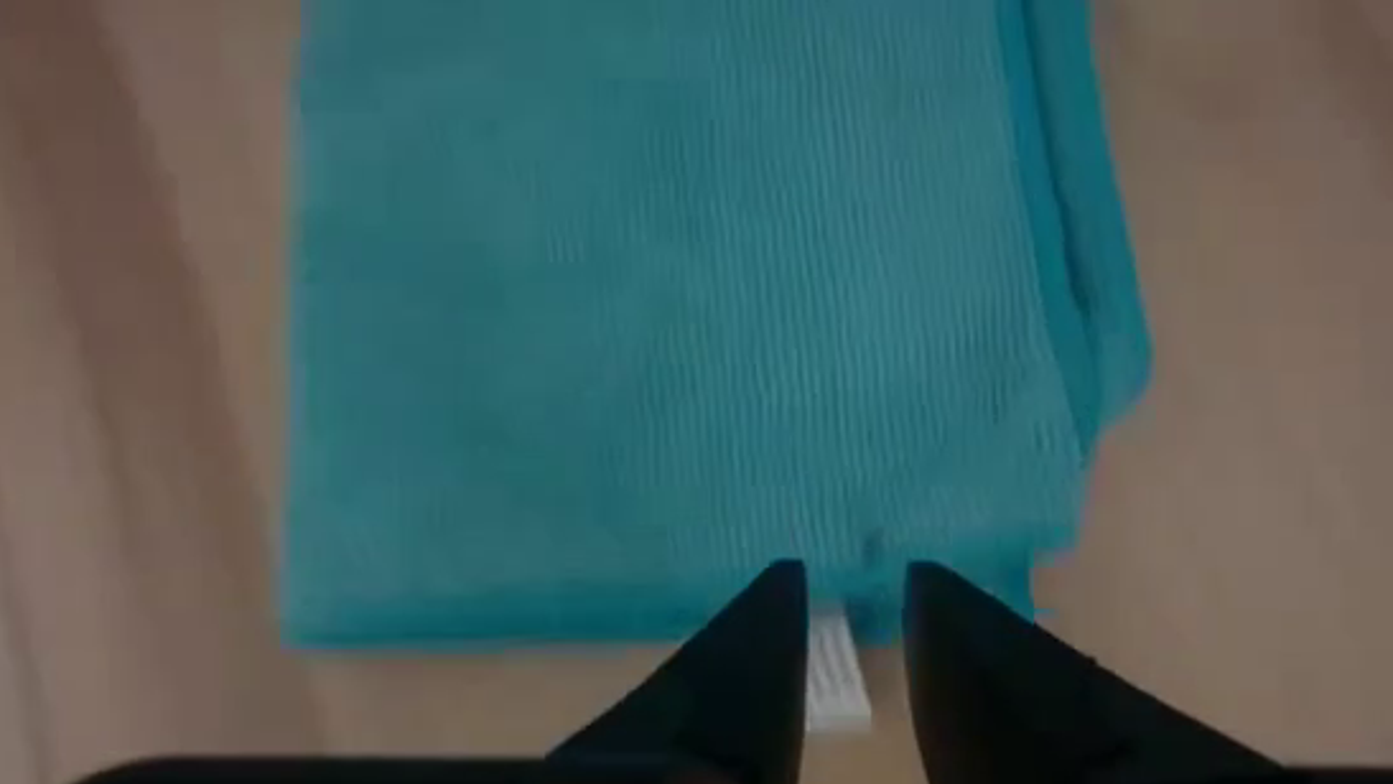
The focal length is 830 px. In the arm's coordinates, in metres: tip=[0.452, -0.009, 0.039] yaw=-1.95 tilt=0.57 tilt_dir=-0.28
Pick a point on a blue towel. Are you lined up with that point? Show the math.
Blue towel: pixel (719, 329)
Spot straight below the gripper: (868, 617)
Error right in the picture ≈ -0.025 m
Error up in the picture ≈ 0.050 m
Picture right, in the arm's axes = (cos(yaw), sin(yaw)) = (cos(-1.95), sin(-1.95)) = (-0.370, -0.929)
Picture up, in the arm's axes = (-sin(yaw), cos(yaw)) = (0.929, -0.370)
Move = error right × picture right + error up × picture up = -0.025 × (-0.370, -0.929) + 0.050 × (0.929, -0.370) = (0.056, 0.005) m
Target = tip + move = (0.452, -0.009) + (0.056, 0.005) = (0.508, -0.004) m
Distance to move = √(0.056² + 0.005²) = 0.056 m
Lined up (within 0.02 m)? 0.056 ≥ 0.02, so no
